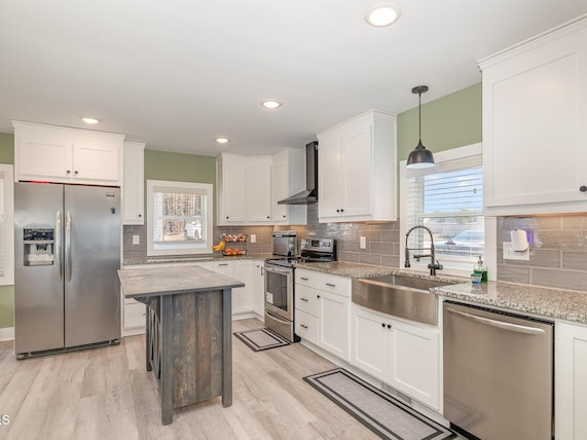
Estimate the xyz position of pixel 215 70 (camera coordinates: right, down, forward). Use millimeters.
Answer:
(-544, -1048, 2429)

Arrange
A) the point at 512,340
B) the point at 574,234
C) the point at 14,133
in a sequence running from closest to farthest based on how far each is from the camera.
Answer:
the point at 512,340 → the point at 574,234 → the point at 14,133

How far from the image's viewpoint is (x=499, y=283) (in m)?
2.37

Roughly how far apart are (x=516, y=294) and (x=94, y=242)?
152 inches

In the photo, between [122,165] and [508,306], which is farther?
[122,165]

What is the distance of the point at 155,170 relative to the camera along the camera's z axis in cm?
487

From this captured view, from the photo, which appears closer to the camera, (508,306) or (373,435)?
(508,306)

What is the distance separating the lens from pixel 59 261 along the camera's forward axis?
11.7 feet

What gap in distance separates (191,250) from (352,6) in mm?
4073

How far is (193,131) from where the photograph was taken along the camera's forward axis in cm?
392

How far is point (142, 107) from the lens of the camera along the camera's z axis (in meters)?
3.16

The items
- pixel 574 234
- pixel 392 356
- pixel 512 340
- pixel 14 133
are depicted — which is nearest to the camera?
pixel 512 340

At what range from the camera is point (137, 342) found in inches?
155

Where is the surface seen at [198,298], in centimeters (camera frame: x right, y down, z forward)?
(-67, 56, 247)

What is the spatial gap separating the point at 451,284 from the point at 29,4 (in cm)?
306

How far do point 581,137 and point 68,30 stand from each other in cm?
285

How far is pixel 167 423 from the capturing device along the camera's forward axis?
7.52 feet

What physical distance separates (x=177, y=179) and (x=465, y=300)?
13.7ft

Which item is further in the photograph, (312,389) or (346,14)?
(312,389)

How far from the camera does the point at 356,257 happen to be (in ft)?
12.6

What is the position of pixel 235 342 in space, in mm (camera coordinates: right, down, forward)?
(-636, 1366, 3849)

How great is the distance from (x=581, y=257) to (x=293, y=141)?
3.17 m

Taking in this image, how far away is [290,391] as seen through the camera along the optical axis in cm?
271
